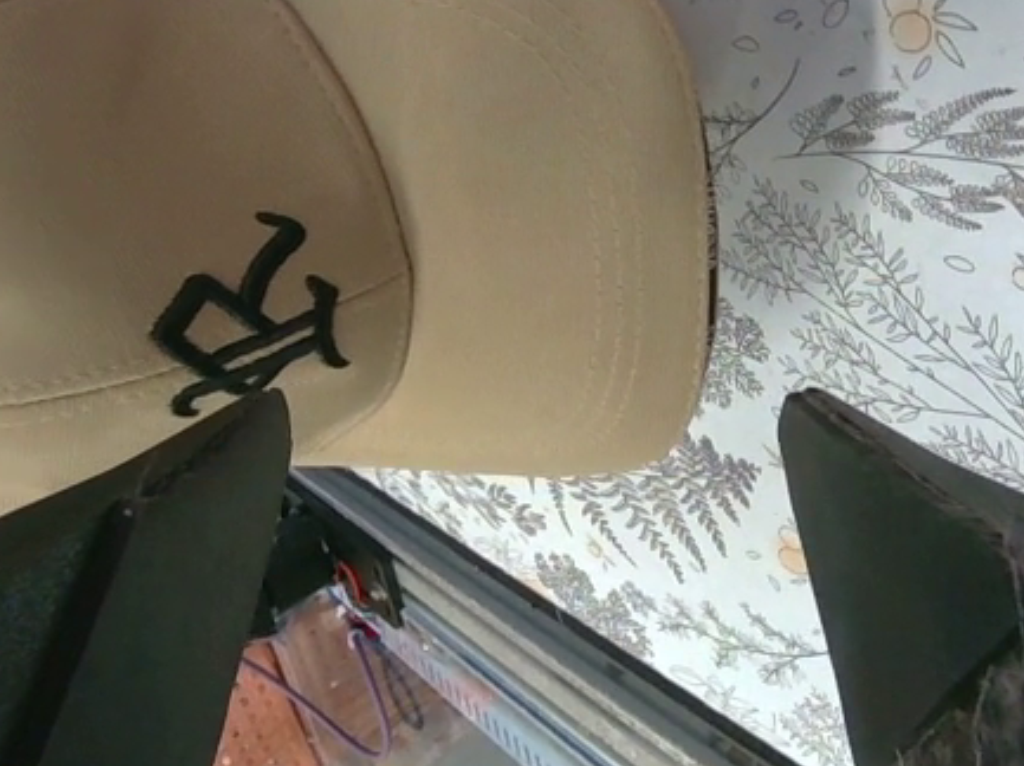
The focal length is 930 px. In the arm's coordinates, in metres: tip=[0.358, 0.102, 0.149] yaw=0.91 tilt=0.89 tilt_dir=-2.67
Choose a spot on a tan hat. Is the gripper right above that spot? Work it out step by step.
Tan hat: pixel (145, 143)
Spot straight below the gripper: (965, 160)
Offset right in the picture ≈ -0.101 m
Offset up in the picture ≈ 0.020 m
Picture right, in the arm's axes = (cos(yaw), sin(yaw)) = (cos(0.91), sin(0.91)) = (0.614, 0.790)
Picture up, in the arm's axes = (-sin(yaw), cos(yaw)) = (-0.790, 0.614)
Move = offset right × picture right + offset up × picture up = -0.101 × (0.614, 0.790) + 0.020 × (-0.790, 0.614) = (-0.078, -0.068) m
New position = tip + move = (0.358, 0.102) + (-0.078, -0.068) = (0.280, 0.034) m
Length of the move = √((-0.078)² + (-0.068)²) = 0.103 m
Lined up (within 0.02 m)? 0.103 ≥ 0.02, so no
